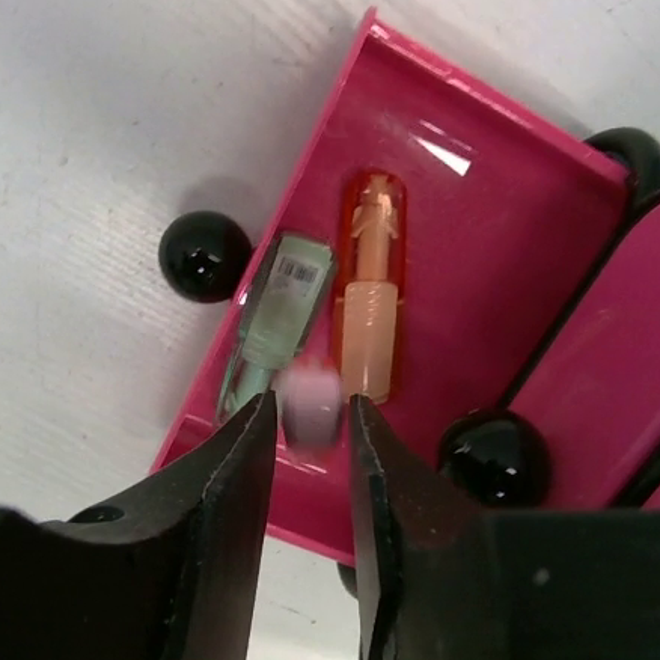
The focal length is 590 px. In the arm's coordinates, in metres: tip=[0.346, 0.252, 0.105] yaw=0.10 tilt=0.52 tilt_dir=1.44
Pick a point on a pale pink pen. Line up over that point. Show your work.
Pale pink pen: at (311, 392)
Where the gripper would land: (311, 407)
Gap right in the image ~ -0.001 m
Gap up in the image ~ 0.009 m
Image right, in the arm's axes = (cos(yaw), sin(yaw)) = (cos(0.10), sin(0.10)) = (0.995, 0.100)
Image up, in the arm's axes = (-sin(yaw), cos(yaw)) = (-0.100, 0.995)
Move = gap right * image right + gap up * image up = -0.001 * (0.995, 0.100) + 0.009 * (-0.100, 0.995) = (-0.002, 0.009) m
New position = tip + move = (0.346, 0.252) + (-0.002, 0.009) = (0.344, 0.261) m
Length of the move = sqrt((-0.002)**2 + 0.009**2) = 0.009 m
Already lined up (within 0.02 m)? 0.009 < 0.02, so yes
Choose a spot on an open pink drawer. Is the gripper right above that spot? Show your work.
Open pink drawer: at (487, 256)
Where the gripper would land: (311, 407)
Gap right in the image ~ 0.073 m
Gap up in the image ~ 0.019 m
Image right, in the arm's axes = (cos(yaw), sin(yaw)) = (cos(0.10), sin(0.10)) = (0.995, 0.100)
Image up, in the arm's axes = (-sin(yaw), cos(yaw)) = (-0.100, 0.995)
Move = gap right * image right + gap up * image up = 0.073 * (0.995, 0.100) + 0.019 * (-0.100, 0.995) = (0.071, 0.026) m
New position = tip + move = (0.346, 0.252) + (0.071, 0.026) = (0.417, 0.278) m
Length of the move = sqrt(0.071**2 + 0.026**2) = 0.076 m
Lined up (within 0.02 m)? 0.076 >= 0.02, so no
